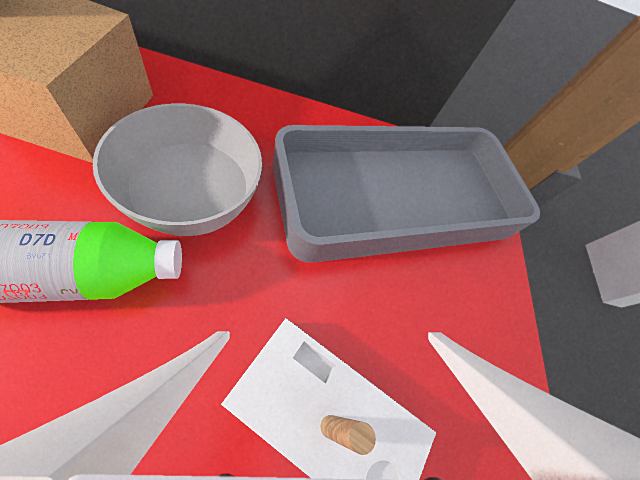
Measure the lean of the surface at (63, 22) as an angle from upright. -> ~90°
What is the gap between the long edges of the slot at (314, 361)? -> ~1.6 cm
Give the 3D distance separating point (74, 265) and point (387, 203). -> ~28.4 cm
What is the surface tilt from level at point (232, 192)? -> ~0°
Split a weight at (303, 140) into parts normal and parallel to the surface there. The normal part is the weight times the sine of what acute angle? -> ~0°
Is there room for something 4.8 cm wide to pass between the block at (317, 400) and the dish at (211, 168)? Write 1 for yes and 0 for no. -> 1
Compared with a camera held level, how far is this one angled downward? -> ~60°
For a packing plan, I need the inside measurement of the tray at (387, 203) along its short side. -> ~12.6 cm
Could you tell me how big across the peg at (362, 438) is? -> ~1.5 cm
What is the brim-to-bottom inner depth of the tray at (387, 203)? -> ~3.4 cm
